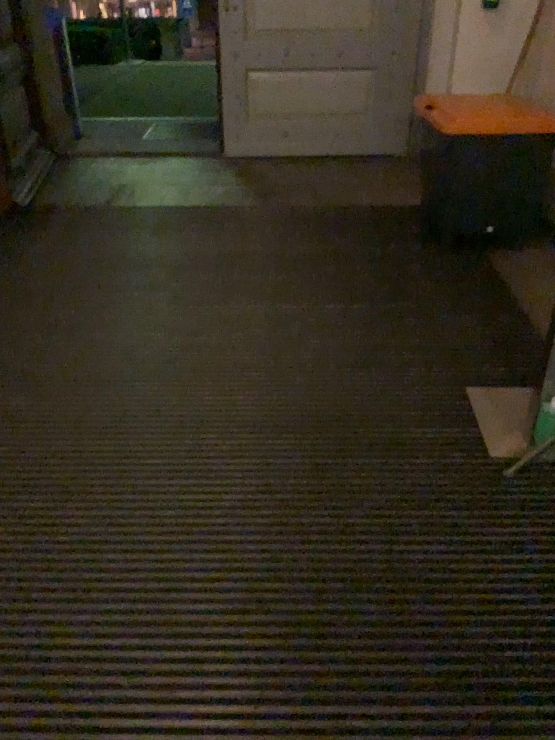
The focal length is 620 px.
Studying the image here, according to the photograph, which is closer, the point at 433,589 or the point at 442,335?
the point at 433,589

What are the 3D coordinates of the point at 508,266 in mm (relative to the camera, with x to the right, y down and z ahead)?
(1246, -515, 3324)

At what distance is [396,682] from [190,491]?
0.82 m

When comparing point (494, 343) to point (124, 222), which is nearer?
point (494, 343)

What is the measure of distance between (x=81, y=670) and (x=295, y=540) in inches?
25.0

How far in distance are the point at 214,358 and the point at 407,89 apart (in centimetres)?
327

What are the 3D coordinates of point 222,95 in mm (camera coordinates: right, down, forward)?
(-428, -2124, 4938)

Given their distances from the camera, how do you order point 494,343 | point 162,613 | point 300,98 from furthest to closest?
point 300,98 > point 494,343 > point 162,613

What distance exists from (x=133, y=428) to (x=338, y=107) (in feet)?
12.0

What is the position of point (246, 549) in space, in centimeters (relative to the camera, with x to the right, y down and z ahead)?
(-9, 52, 173)

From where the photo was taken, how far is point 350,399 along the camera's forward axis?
2344mm

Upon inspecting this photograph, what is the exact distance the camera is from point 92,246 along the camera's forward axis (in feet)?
12.1

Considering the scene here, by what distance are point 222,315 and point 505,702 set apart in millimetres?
1993

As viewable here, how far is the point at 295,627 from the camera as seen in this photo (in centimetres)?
152

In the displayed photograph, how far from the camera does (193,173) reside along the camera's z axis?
16.1 ft

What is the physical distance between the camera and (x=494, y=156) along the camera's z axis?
3105 millimetres

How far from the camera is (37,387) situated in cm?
243

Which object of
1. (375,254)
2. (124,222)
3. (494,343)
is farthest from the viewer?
(124,222)

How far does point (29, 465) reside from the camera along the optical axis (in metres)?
2.04

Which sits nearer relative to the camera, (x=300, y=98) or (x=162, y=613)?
(x=162, y=613)

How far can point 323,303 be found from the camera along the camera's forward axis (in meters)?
3.03

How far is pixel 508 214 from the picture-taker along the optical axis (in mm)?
3258

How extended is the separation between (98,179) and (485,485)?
3.99 meters
